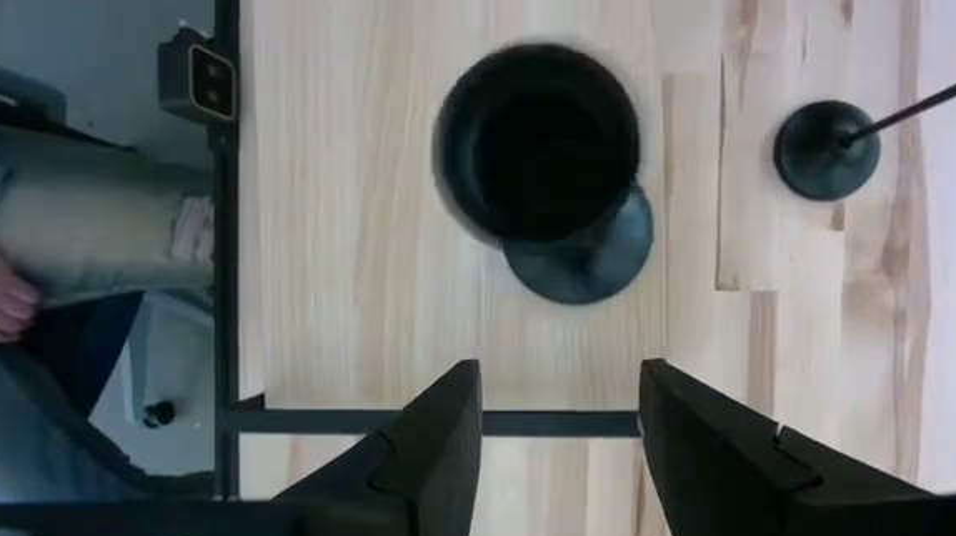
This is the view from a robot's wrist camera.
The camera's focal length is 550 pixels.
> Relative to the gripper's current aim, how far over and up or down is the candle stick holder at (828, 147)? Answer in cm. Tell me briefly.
It needs 20cm right and 2cm up.
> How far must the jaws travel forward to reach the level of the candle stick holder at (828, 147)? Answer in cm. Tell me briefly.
28cm along the approach axis.
